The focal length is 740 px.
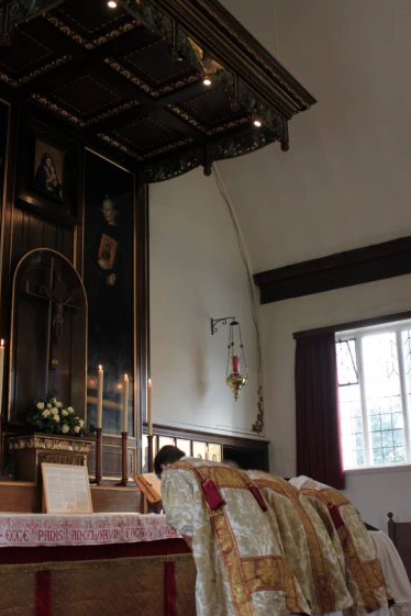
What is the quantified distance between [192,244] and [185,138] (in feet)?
8.15

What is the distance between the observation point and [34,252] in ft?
23.8

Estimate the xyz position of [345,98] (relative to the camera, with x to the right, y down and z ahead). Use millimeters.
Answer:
(1882, -2815, 10136)

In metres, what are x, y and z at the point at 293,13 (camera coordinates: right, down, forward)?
(1.13, -3.77, 9.70)

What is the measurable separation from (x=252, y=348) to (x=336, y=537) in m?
7.36

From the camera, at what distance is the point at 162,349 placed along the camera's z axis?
945cm

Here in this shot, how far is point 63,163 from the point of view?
7.85 m

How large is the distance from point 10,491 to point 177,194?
579cm

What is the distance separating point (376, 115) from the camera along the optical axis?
10114 mm

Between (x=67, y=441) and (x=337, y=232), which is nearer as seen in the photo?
(x=67, y=441)

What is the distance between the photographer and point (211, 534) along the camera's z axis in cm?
334

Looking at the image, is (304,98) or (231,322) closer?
(304,98)

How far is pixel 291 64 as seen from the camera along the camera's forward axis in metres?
10.2

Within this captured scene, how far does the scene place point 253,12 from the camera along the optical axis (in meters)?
9.75

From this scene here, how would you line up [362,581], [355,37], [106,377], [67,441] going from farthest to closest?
[355,37] > [106,377] > [67,441] > [362,581]

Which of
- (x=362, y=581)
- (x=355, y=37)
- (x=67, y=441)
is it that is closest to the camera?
(x=362, y=581)

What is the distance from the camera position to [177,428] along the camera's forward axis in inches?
370

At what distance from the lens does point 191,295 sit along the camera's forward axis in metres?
10.3

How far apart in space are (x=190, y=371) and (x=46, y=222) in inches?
128

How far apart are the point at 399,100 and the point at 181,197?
125 inches

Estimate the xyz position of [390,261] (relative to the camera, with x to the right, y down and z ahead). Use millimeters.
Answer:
(2712, -671, 10926)

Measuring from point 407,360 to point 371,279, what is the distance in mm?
1311

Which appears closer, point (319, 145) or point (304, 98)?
point (304, 98)
